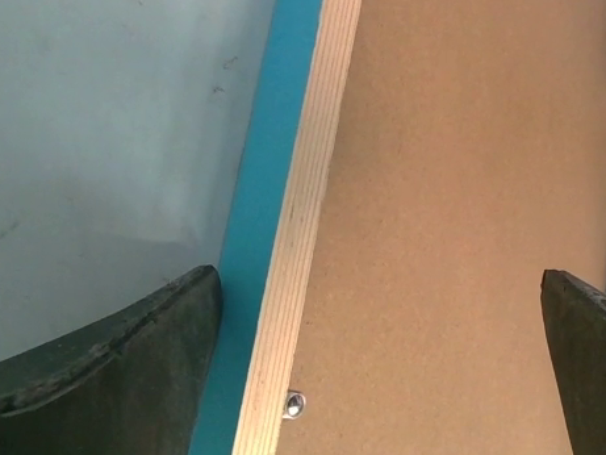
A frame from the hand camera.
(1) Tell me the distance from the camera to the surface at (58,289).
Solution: About 131 mm from the camera.
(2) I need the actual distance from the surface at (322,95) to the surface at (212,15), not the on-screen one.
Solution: About 35 mm apart.
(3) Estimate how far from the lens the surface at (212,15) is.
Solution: Somewhere near 152 mm.
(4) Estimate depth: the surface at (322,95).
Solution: Somewhere near 153 mm.
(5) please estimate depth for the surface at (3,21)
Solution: About 120 mm.
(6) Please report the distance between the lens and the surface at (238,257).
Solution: Somewhere near 149 mm.
